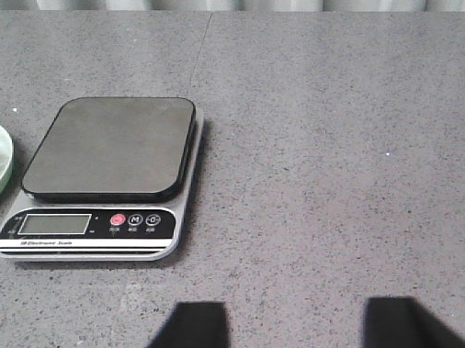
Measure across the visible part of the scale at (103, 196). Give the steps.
Real span ≈ 14.1 cm
Opposite edges: (23, 179), (191, 179)
Span in pixels = 191 - 23 = 168 px
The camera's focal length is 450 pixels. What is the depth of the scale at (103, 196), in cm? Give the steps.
Depth = focal length · real span / span in pixels = 450 · 14.1 / 168 = 37.8 cm
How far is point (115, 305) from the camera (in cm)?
34.9
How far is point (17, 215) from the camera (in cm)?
38.3
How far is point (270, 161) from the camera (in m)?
0.462
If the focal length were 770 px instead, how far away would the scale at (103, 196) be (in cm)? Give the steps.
Depth = focal length · real span / span in pixels = 770 · 14.1 / 168 = 64.6 cm
